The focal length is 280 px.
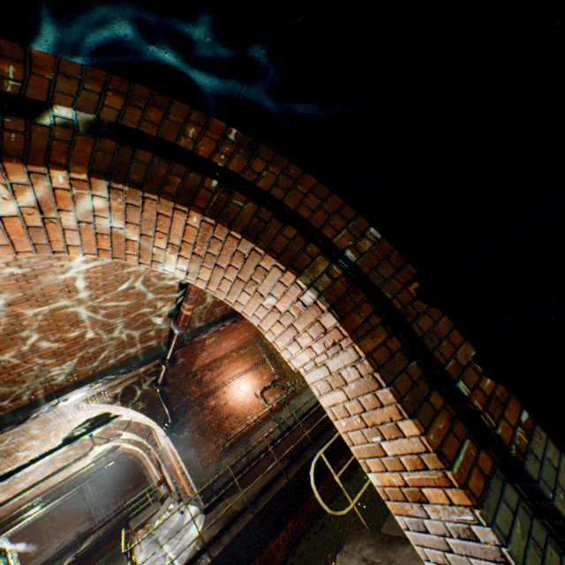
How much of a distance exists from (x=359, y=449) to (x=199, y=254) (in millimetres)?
1668

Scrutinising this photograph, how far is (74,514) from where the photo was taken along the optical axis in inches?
1229

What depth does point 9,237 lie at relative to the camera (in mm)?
1590

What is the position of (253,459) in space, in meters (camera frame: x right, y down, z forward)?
(-1.01, 6.22, 9.92)

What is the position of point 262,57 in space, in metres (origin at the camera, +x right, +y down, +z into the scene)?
(-0.11, -1.23, 1.55)

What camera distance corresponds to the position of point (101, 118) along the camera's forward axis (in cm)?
146

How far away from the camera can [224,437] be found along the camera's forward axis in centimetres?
999

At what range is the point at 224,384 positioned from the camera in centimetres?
1095

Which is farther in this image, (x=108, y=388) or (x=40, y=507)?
(x=40, y=507)

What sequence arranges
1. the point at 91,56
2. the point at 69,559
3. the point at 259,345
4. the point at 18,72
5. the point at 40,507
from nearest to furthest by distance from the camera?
the point at 18,72 → the point at 91,56 → the point at 259,345 → the point at 40,507 → the point at 69,559

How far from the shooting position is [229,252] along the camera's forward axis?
1769mm

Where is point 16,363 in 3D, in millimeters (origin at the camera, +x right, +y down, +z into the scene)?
(-3747, 1137, 3977)

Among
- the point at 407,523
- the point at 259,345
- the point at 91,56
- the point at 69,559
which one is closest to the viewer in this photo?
the point at 91,56

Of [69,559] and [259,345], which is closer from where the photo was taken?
[259,345]

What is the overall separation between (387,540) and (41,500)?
78.1 ft

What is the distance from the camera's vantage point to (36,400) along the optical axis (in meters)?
4.72

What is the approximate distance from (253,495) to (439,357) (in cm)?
907

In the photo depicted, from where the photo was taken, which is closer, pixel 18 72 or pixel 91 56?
pixel 18 72

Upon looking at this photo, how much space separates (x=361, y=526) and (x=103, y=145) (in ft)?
35.6

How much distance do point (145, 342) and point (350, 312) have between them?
16.9 ft

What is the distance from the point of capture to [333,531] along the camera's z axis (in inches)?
310

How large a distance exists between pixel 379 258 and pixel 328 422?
1020 centimetres

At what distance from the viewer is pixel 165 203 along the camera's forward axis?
61.7 inches
